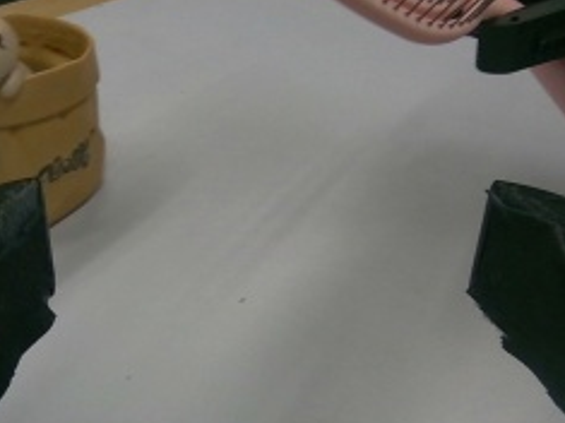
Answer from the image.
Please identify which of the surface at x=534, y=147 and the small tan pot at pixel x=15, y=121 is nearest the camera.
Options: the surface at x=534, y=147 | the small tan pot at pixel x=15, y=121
the small tan pot at pixel x=15, y=121

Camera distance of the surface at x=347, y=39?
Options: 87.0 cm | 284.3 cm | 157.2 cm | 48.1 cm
48.1 cm

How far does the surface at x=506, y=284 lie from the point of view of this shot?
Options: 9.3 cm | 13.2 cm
9.3 cm

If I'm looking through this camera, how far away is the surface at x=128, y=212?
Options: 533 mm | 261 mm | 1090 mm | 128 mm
261 mm

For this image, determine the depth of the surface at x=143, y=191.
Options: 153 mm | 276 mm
276 mm

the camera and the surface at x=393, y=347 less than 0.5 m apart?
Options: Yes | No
Yes

